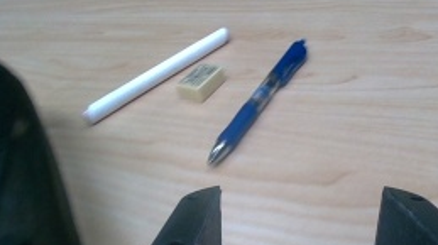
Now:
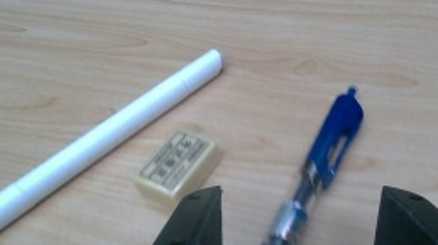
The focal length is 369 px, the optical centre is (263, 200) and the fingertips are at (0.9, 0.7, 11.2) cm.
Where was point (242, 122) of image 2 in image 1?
[239, 63]
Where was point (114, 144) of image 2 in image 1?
[165, 77]
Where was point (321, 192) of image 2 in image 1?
[279, 86]
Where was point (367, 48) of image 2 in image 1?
[317, 23]
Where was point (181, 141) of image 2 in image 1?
[202, 67]
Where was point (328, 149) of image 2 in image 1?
[284, 67]
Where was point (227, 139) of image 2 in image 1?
[229, 71]
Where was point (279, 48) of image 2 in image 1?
[264, 28]
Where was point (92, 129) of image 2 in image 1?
[153, 67]
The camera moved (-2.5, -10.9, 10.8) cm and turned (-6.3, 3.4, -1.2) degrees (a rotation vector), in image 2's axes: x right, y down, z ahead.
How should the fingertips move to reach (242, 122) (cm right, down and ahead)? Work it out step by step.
Match in image 1: (239, 63)
Lens distortion: small
With the camera's turn undone = (239, 63) rotated by (6.3, -3.4, 1.2) degrees = (219, 13)
Shift in y = 13 - 122 = -109 px
Pixels from centre = 13 - 200 = -187 px
Depth = (focal length * move down - pixels from centre * move ahead) / shift = (369 * (-10.9) - (-187) * 10.8) / (-109) = (-4022.1 - (-2019.6)) / (-109) = -2002.5 / (-109) = 18.4 cm
Right of the camera = (x - centre x) * depth / focal length = (242 - 263) * 18.4 / 369 = -1.0 cm
Down from the camera = (y - centre y) * depth / focal length = (122 - 200) * 18.4 / 369 = -3.9 cm
Offset = (right, down, depth) - fingertips = (-1.0, -3.9, 18.4) - (0.9, 0.7, 11.2) = (-1.9, -4.6, 7.2) cm
Would closing now pinch that exact spot? no
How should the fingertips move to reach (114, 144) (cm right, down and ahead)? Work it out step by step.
Match in image 1: (165, 77)
Lens distortion: small
With the camera's turn undone = (165, 77) rotated by (6.3, -3.4, 1.2) degrees = (139, 25)
Shift in y = 25 - 144 = -119 px
Pixels from centre = 25 - 200 = -175 px
Depth = (focal length * move down - pixels from centre * move ahead) / shift = (369 * (-10.9) - (-175) * 10.8) / (-119) = (-4022.1 - (-1890)) / (-119) = -2132.1 / (-119) = 17.9 cm
Right of the camera = (x - centre x) * depth / focal length = (114 - 263) * 17.9 / 369 = -7.2 cm
Down from the camera = (y - centre y) * depth / focal length = (144 - 200) * 17.9 / 369 = -2.7 cm
Offset = (right, down, depth) - fingertips = (-7.2, -2.7, 17.9) - (0.9, 0.7, 11.2) = (-8.1, -3.4, 6.7) cm
Would closing now pinch that exact spot? no
